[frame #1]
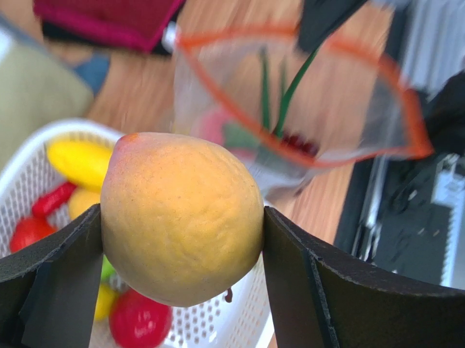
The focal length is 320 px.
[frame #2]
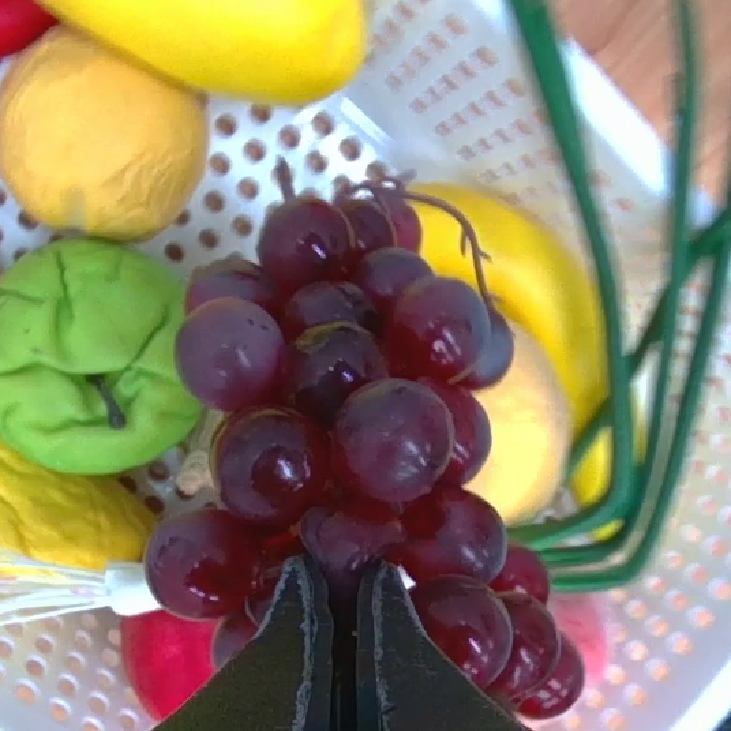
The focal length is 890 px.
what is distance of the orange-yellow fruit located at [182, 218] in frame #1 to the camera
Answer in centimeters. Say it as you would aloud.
Twelve centimetres

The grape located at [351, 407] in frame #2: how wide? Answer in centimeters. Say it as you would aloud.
Two centimetres

